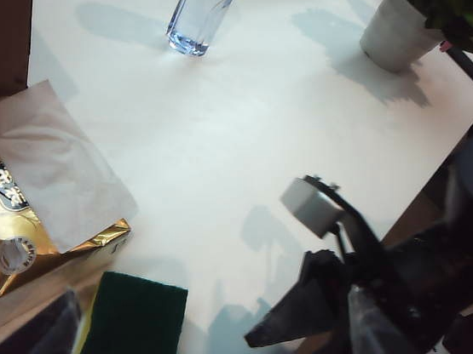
Which side of the gripper, from the camera's view, would an incorrect description put the sponge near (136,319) on, right or left?
A) right
B) left
=> A) right
After img = np.flipud(img), which side of the tissue pack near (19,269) is the sponge on, left or right?
A) right
B) left
=> A) right
Which side should I shove the tissue pack from, left or right, so it slides out of the frame across the closer side edge?
A) left
B) right
=> B) right
